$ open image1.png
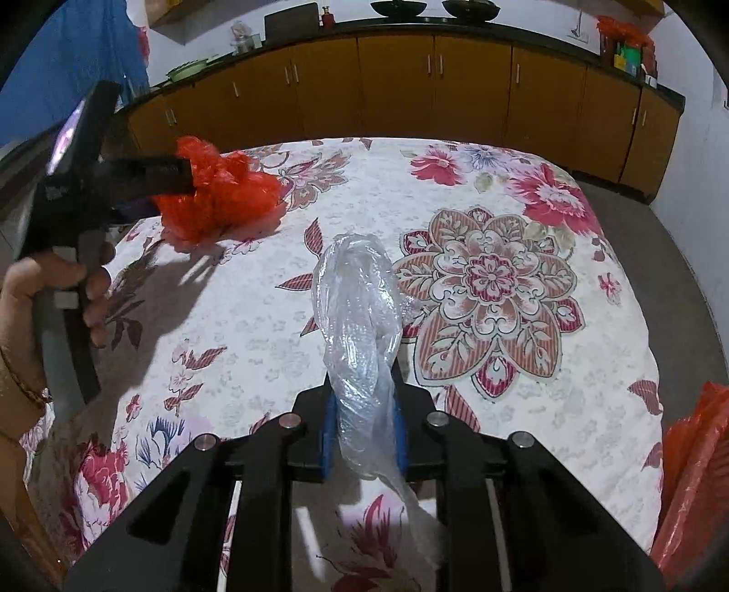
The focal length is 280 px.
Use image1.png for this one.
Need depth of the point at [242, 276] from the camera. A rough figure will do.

0.18 metres.

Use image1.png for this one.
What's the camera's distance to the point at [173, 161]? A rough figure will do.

0.14 metres.

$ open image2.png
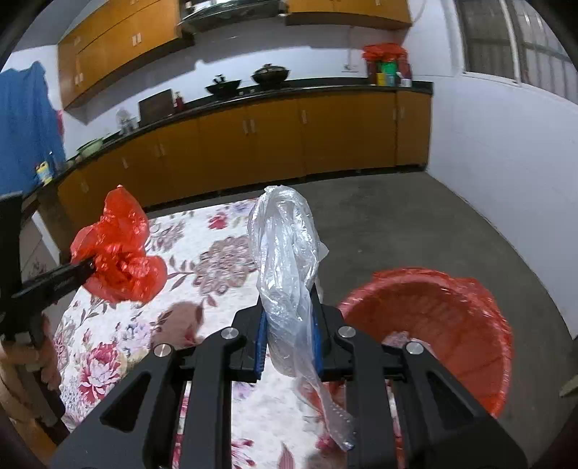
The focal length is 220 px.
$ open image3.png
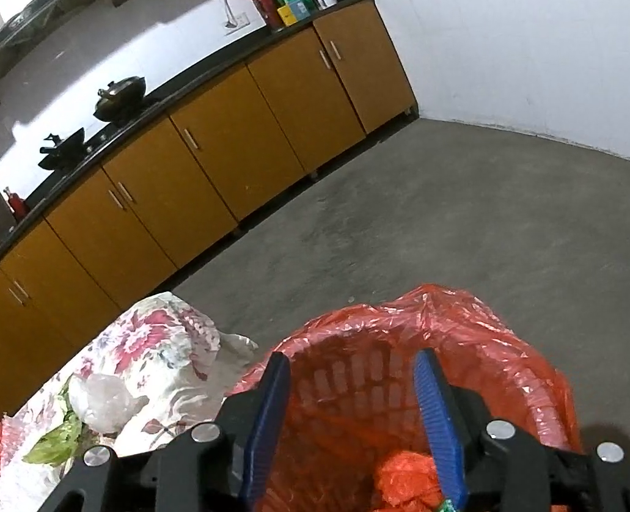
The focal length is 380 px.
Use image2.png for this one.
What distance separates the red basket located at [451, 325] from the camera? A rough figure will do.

0.27 metres.

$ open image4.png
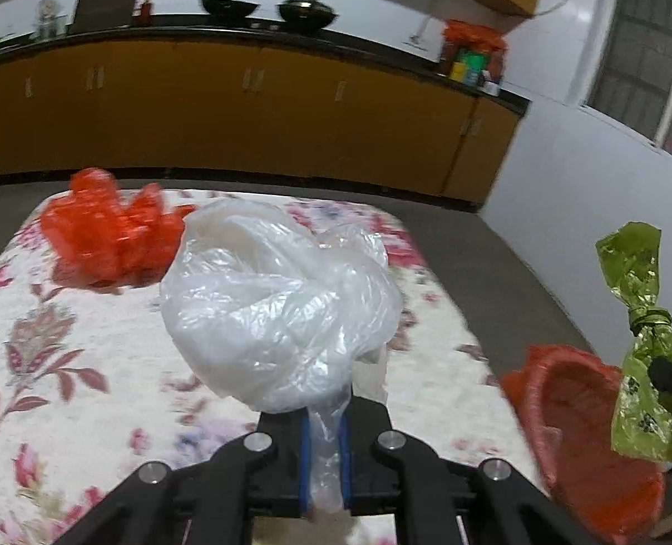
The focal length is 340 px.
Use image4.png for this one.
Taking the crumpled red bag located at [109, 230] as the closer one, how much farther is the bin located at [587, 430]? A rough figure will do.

0.12 metres.

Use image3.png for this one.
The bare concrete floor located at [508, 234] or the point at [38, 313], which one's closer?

The bare concrete floor located at [508, 234].

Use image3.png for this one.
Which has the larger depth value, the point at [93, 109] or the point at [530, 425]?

The point at [93, 109].

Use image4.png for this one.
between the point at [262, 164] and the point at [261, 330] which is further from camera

The point at [262, 164].

